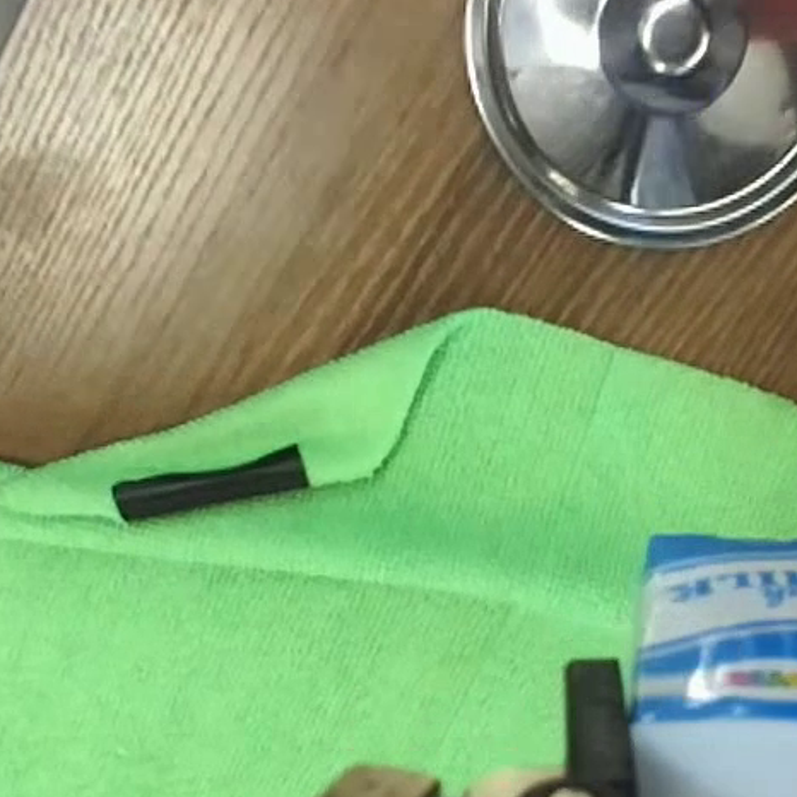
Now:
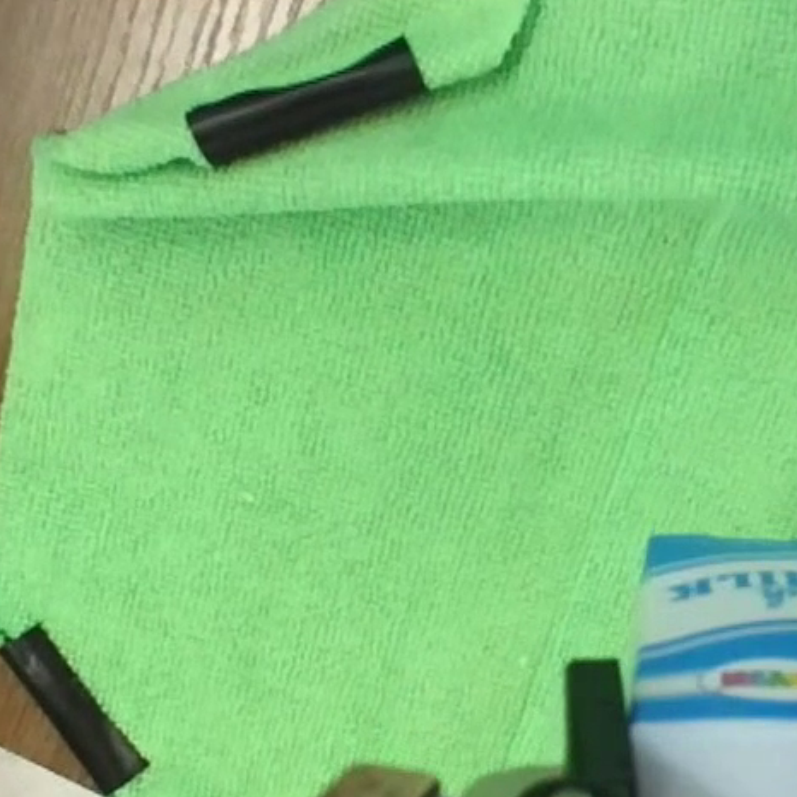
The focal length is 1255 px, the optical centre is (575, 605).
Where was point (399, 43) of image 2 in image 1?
[292, 450]
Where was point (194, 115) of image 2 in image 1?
[118, 488]
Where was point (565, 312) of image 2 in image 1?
[401, 647]
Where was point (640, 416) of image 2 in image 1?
[452, 729]
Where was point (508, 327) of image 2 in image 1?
[355, 652]
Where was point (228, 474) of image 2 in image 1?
[105, 730]
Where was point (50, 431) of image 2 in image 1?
out of view
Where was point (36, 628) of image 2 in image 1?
out of view
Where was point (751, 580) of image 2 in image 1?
moved
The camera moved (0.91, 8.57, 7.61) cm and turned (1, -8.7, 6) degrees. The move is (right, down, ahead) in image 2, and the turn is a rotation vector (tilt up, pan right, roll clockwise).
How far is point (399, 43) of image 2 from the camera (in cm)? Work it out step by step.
Match in image 1: (292, 450)
Lens distortion: small
Without the rotation = (292, 450) rotated by (-1, 8.7, -6) degrees = (474, 495)
Disparity in y = 495 − 43 = 452 px
Pixels from centre = 495 − 605 = -110 px
Depth = (focal length × move down − pixels from centre × move ahead) ÷ disparity = (1255 × 8.57 − (-110) × 7.61) ÷ 452 = (10755.35 − (-837.1)) ÷ 452 = 11592.45 ÷ 452 = 25.6 cm
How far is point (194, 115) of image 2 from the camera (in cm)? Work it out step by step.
Match in image 1: (118, 488)
Lens distortion: small
Without the rotation = (118, 488) rotated by (-1, 8.7, -6) degrees = (316, 551)
Disparity in y = 551 − 115 = 436 px
Pixels from centre = 551 − 605 = -54 px
Depth = (focal length × move down − pixels from centre × move ahead) ÷ disparity = (1255 × 8.57 − (-54) × 7.61) ÷ 436 = (10755.35 − (-410.94)) ÷ 436 = 11166.29 ÷ 436 = 25.6 cm
